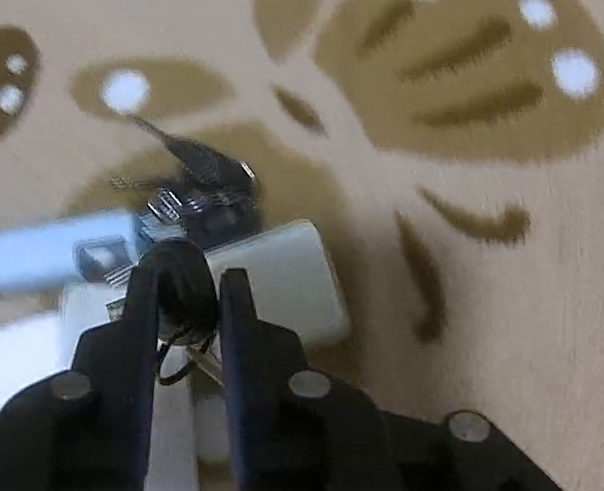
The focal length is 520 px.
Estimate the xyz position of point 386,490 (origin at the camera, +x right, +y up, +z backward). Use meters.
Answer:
(0.013, -0.033, -0.065)

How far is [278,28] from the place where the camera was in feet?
0.894

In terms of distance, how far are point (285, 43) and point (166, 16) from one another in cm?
8.1

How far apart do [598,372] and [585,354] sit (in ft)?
0.033

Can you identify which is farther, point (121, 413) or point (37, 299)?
point (37, 299)

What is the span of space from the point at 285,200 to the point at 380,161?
0.047m

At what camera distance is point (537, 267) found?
8.26 inches

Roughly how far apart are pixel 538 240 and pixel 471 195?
0.037 metres

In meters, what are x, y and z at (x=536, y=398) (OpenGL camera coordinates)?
(0.096, -0.064, -0.191)

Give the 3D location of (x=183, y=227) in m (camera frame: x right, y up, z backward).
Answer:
(-0.051, 0.008, -0.222)

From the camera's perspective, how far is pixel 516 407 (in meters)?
0.191

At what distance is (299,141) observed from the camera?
0.245 m

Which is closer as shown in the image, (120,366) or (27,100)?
(120,366)

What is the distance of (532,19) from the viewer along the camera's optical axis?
10.08 inches

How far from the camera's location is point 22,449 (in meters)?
0.062

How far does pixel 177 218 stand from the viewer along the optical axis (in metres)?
0.223

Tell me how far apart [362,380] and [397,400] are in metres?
0.016

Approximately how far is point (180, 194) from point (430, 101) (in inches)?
5.04

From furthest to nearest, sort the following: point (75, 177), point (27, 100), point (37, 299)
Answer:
point (27, 100) > point (75, 177) > point (37, 299)

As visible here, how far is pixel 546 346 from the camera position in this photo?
19.8cm

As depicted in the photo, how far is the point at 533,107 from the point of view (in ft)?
0.778

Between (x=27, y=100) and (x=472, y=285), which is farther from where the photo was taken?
(x=27, y=100)

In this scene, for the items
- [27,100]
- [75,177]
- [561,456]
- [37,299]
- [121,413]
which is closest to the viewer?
[121,413]
